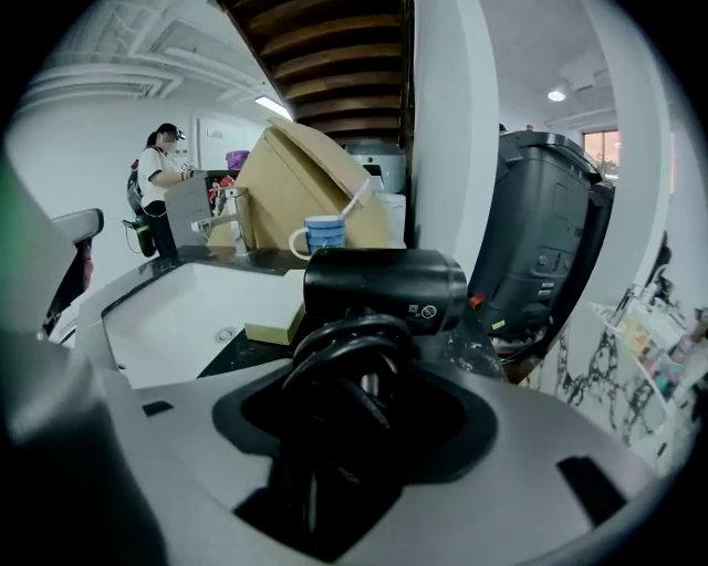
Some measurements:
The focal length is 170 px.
Camera-to-hair dryer at pixel x=381, y=291 range? Round it.
=> 12 centimetres
How far from the camera would you say the point at x=237, y=238 is? Round it.
=> 36 centimetres
Does the point at x=365, y=161 appear closer to the camera than the point at x=217, y=276 in this picture?
=> No
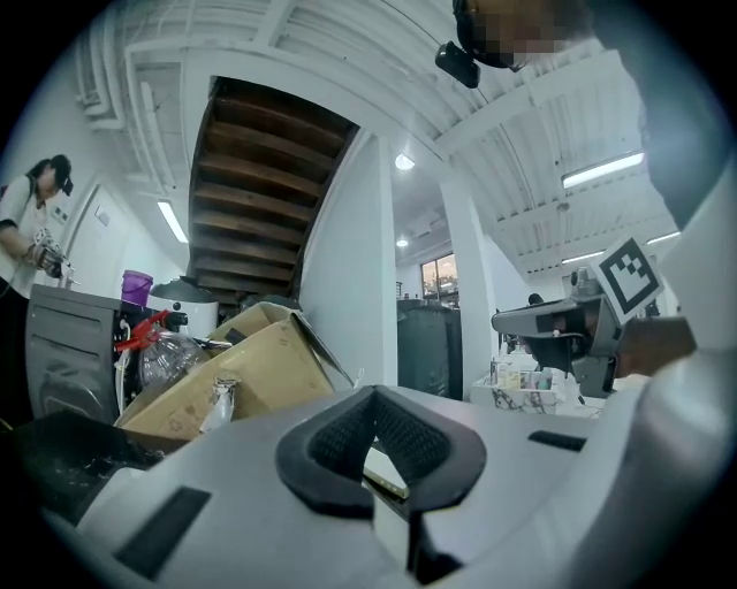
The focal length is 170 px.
Camera-to-box at pixel x=248, y=367 range? Round it.
=> 29 centimetres
How far from the camera would you say the point at x=374, y=250 is? Round it.
=> 95 centimetres
Does the point at x=428, y=193 appear closer to the camera than the point at x=348, y=276 in this picture?
=> No
